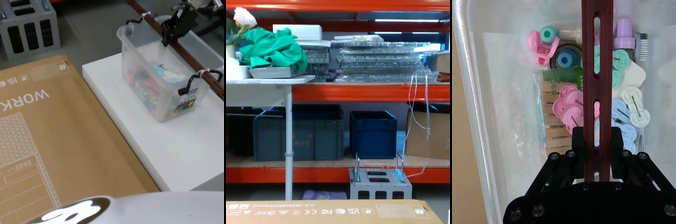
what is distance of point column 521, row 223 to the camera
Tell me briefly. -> Looks like 10.6 centimetres.
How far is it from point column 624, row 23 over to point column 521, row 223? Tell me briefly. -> About 25.2 centimetres.
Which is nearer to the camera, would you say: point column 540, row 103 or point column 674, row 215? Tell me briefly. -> Point column 674, row 215 is closer.
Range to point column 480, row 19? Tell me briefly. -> Point column 480, row 19 sits about 18.5 centimetres away.
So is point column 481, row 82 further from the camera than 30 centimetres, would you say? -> no
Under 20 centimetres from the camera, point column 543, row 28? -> no
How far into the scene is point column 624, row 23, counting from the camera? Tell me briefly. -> 27.4 centimetres or so.
